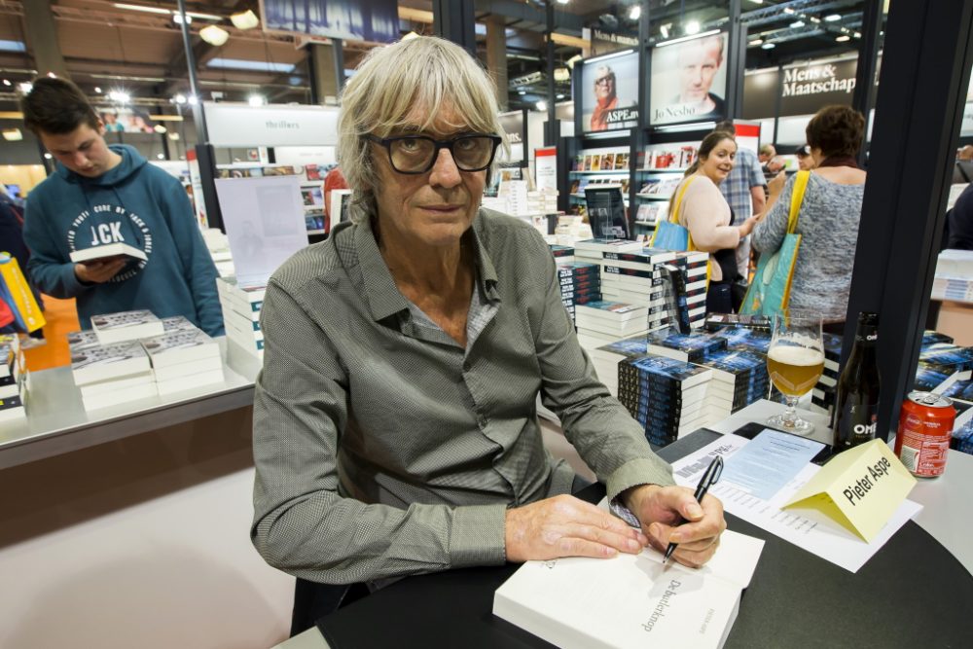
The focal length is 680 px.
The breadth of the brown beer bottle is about 54 millimetres.
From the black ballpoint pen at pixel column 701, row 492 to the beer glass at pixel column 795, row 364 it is 341 millimetres.
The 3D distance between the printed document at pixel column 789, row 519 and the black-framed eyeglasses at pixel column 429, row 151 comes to 581 millimetres.
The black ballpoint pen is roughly 12 millimetres across.
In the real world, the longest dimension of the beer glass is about 173 millimetres.
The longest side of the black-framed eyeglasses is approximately 155 millimetres.
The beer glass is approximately 81 millimetres in width.
